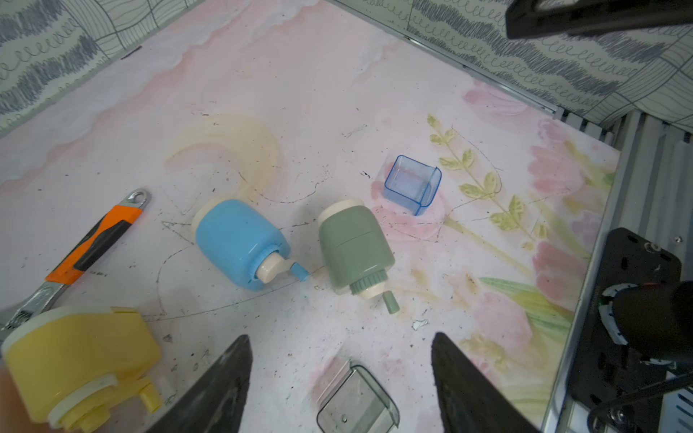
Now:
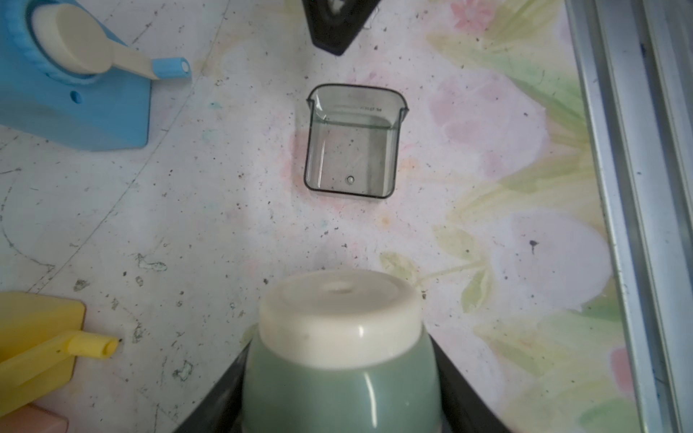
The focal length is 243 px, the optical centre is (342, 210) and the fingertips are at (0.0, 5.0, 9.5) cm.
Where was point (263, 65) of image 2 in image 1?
[346, 298]
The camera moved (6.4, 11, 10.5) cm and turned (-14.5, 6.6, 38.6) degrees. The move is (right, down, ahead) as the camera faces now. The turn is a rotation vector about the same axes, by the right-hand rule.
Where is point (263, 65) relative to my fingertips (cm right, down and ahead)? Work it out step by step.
Same point in image 1: (346, 298)
Lens distortion: small, but non-square pixels can throw off triangulation
Estimated depth ≈ 17.2 cm
Right of the camera ≈ -5.6 cm
Down from the camera ≈ -9.6 cm
From the fingertips = (right, down, depth) − fingertips = (-5.6, -9.6, 17.2) − (0.0, 5.0, 9.5) = (-5.6, -14.6, 7.7) cm
Would the fingertips close on that exact spot? no
